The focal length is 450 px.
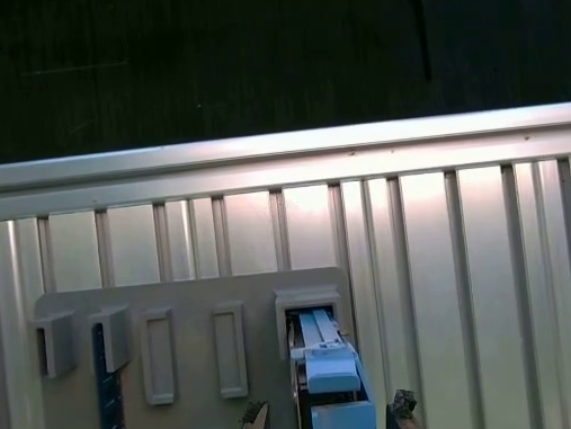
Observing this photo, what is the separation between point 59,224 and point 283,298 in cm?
16.1

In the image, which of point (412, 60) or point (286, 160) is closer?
point (286, 160)

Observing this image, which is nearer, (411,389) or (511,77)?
(411,389)

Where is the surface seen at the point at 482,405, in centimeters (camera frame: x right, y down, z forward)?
(13.4, 13.0, 29.3)

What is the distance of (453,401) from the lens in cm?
29.4

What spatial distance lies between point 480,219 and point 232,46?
97.4cm

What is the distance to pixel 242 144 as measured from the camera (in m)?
0.304

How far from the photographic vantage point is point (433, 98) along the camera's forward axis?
3.669ft

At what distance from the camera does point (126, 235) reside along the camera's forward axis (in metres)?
0.302

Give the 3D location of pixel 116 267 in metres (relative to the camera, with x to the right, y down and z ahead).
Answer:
(-0.113, 0.036, 0.300)

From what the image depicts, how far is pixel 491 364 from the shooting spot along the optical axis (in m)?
0.294

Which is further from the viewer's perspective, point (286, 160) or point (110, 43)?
point (110, 43)

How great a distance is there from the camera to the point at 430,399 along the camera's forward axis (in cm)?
29.4

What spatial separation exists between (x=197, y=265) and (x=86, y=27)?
1080mm

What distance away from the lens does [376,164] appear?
303mm

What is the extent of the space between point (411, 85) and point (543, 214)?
89.4cm

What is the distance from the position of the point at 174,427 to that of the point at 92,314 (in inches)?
3.54

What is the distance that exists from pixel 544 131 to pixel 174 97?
973 millimetres

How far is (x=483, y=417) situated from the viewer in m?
0.293

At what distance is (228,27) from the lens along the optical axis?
114.1 cm

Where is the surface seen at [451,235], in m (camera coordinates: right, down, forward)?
(0.113, 0.015, 0.301)
